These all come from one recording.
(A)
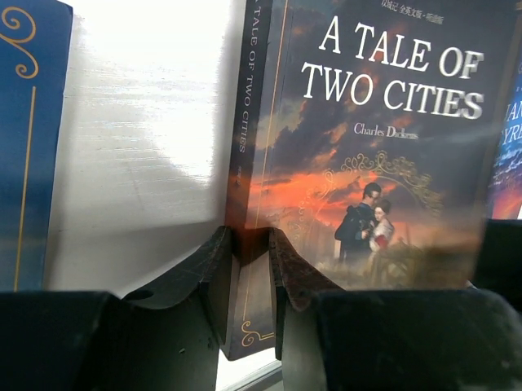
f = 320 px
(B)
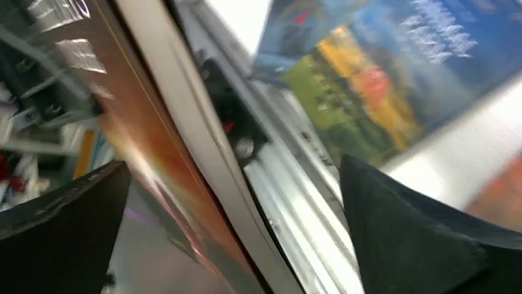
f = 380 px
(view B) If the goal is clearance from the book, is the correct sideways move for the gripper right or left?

left

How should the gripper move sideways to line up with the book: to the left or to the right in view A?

left

